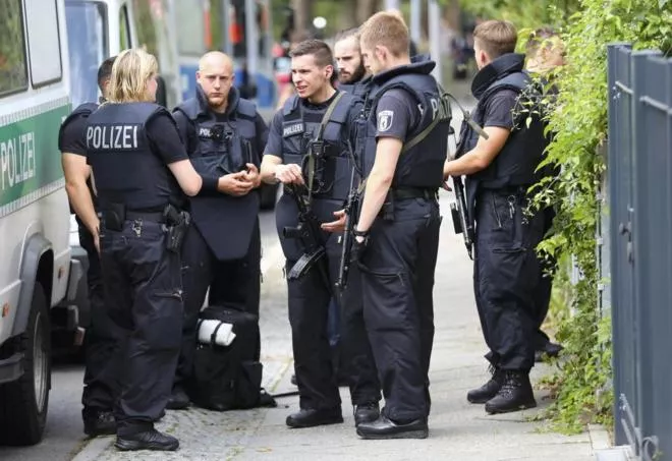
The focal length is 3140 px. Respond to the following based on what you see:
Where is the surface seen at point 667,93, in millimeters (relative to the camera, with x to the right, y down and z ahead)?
(937, -388, 8859)

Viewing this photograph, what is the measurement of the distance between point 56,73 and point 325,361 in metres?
2.44

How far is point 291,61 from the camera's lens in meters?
15.6

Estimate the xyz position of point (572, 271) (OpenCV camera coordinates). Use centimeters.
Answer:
(131, 22, 1731)

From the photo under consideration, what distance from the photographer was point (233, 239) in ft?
53.7

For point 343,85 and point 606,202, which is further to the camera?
point 343,85

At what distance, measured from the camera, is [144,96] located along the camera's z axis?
1430cm

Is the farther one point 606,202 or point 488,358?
point 488,358

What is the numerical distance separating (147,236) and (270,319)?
939cm

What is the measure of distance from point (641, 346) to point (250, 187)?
5.72 meters

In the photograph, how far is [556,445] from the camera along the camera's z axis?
13516 mm

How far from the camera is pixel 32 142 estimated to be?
15109mm

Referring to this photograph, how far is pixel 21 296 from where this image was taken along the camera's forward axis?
47.3 ft

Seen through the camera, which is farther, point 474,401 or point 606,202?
point 474,401

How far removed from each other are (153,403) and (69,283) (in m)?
2.90

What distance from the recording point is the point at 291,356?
66.9ft

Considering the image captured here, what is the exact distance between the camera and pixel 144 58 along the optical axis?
14.2 metres

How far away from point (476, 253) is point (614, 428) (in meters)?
2.63

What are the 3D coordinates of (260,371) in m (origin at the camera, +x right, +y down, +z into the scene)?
(-0.40, 0.75, 16.53)

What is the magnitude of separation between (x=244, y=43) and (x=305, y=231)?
30716 mm

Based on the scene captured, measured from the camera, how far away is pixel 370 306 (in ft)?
47.1
